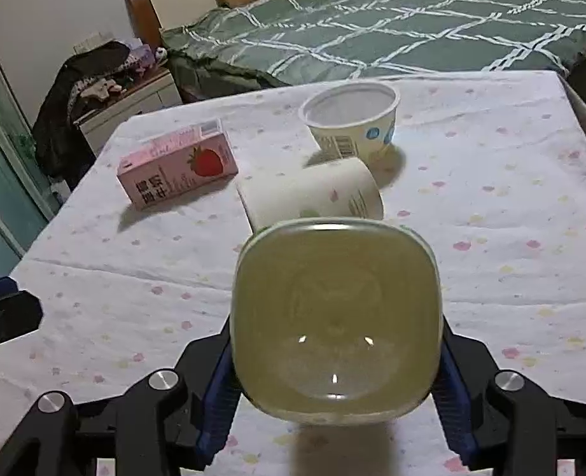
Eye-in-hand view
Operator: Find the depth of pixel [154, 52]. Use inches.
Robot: I'd say 79.3 in.
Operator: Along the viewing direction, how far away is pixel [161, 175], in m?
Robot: Approximately 0.379 m.
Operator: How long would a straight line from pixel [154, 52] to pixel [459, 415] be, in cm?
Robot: ~239.8 cm
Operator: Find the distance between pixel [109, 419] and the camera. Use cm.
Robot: Around 7.2 cm.
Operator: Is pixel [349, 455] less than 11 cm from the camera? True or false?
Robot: false
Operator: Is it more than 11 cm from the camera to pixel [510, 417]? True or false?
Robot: false
